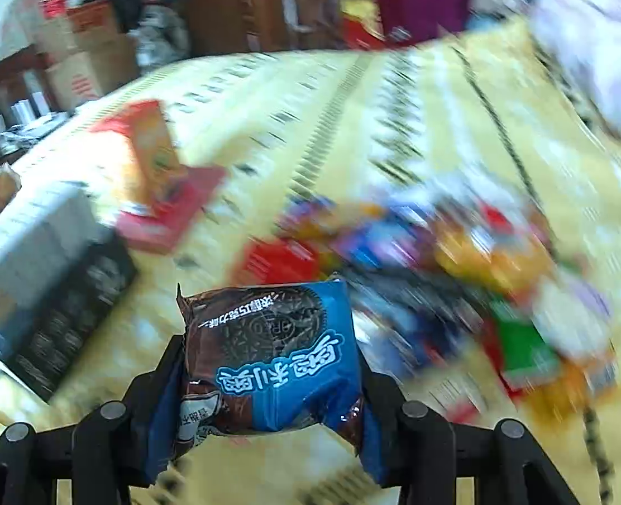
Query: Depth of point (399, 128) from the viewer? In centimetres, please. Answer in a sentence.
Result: The distance between the camera and point (399, 128) comes out to 56.0 cm.
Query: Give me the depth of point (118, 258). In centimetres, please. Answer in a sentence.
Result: Along the camera's viewing axis, point (118, 258) is 31.8 cm out.
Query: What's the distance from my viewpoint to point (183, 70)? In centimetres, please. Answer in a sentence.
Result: In this image, the depth of point (183, 70) is roughly 106.8 cm.
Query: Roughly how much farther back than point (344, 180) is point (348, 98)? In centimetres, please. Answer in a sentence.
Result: The depth offset of point (348, 98) relative to point (344, 180) is 22.2 cm.
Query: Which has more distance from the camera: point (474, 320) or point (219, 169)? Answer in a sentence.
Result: Ranking point (219, 169) and point (474, 320) by depth, the farther comes out as point (219, 169).
